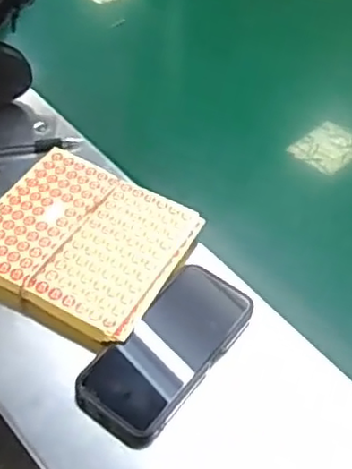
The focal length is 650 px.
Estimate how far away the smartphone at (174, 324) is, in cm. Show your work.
Opposite edges: (222, 279), (102, 428)
Physical span parallel to the image plane ≈ 16.5 cm
Apparent span = √((222 − 102)² + (428 − 279)²) = 191 px
Depth = focal length × physical span / apparent span = 650 × 16.5 / 191 = 56.2 cm
